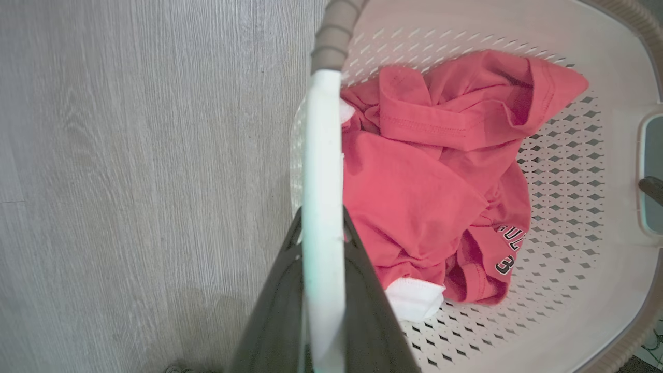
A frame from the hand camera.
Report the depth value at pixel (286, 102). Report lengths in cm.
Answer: Roughly 36.7 cm.
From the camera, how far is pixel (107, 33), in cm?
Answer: Roughly 28.0 cm.
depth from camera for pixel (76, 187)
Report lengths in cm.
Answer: Roughly 29.8 cm.
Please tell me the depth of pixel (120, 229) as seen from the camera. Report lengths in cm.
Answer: Roughly 32.3 cm.
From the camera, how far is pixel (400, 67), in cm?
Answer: Roughly 17.6 cm.
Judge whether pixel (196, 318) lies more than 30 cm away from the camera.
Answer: Yes.
